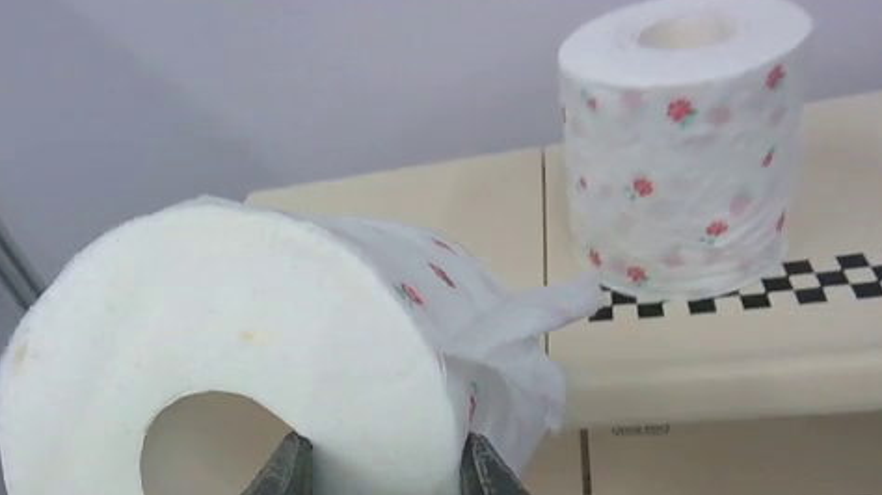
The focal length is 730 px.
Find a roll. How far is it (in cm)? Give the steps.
Pixel: (681, 86)
Endpoints: (566, 146), (795, 146)
Apparent span = 795 - 566 = 229 px
Physical span ≈ 10.1 cm
Depth = focal length * physical span / apparent span = 730 * 10.1 / 229 = 32.2 cm
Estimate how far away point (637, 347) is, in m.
0.35
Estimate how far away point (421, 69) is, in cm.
57.2
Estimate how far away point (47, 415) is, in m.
0.15
